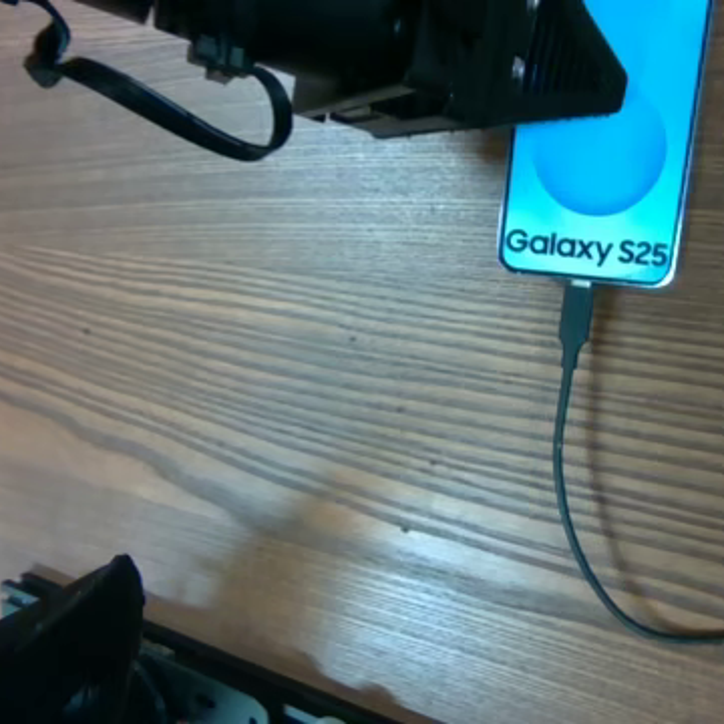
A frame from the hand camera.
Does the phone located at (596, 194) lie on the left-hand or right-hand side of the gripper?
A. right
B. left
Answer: A
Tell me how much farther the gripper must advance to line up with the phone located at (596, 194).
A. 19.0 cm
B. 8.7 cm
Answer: A
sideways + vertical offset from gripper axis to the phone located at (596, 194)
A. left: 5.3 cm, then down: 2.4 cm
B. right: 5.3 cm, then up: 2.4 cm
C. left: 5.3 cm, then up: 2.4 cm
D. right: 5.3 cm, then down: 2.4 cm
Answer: B
